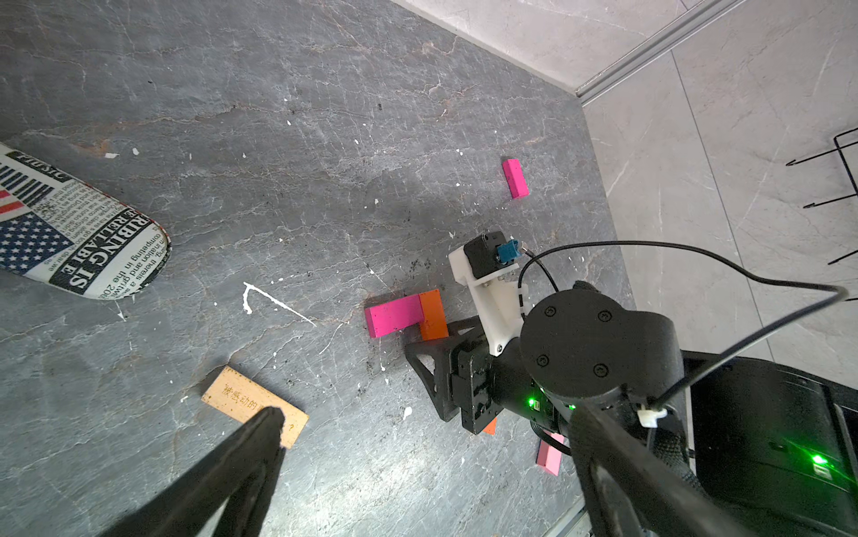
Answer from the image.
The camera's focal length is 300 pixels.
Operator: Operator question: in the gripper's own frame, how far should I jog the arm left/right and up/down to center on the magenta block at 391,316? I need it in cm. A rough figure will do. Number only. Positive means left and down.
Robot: [+4, +10]
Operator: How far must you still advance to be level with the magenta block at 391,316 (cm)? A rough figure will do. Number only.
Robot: 19
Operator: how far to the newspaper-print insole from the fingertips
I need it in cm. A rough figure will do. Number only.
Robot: 23
